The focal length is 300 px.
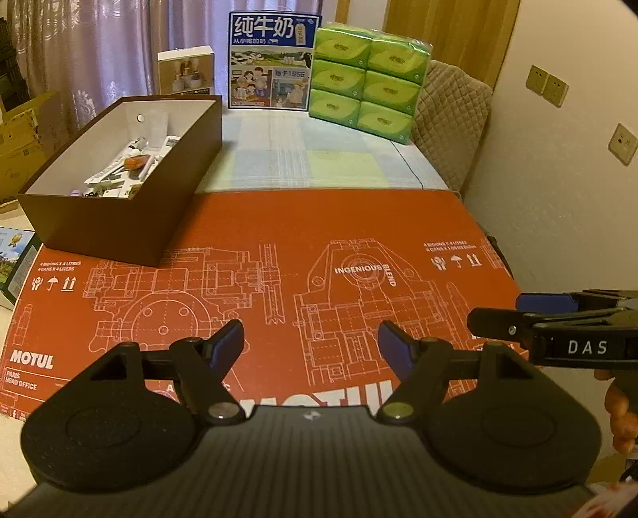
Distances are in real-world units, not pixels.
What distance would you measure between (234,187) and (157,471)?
19.52 inches

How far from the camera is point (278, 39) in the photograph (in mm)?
591

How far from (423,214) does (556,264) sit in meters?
0.620

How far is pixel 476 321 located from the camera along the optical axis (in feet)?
0.553

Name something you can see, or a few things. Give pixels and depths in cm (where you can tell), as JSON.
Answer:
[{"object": "brown open box", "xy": [120, 227], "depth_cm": 30.7}, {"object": "orange printed cardboard sheet", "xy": [319, 223], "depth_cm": 45.8}, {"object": "small printed box", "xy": [16, 259]}, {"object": "small white box", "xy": [186, 72], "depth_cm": 54.5}, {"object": "blue milk carton case", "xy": [271, 60], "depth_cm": 63.4}]

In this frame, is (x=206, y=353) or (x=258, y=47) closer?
(x=206, y=353)

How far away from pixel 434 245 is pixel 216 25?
60.14 inches

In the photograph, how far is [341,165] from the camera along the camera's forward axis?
58.1cm

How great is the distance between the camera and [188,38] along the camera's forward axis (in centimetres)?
115.2

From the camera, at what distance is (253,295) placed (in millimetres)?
357

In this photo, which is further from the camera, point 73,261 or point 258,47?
point 258,47

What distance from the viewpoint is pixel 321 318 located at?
0.345 m

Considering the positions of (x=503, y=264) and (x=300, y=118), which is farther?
(x=300, y=118)

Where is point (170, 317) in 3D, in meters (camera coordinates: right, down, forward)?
(-0.168, 0.077, 0.318)

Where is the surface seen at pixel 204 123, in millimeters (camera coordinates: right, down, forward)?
(-183, -221, 450)

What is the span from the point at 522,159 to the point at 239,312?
101.2 centimetres

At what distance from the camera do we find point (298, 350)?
31.4 cm

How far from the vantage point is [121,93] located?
128.1 centimetres
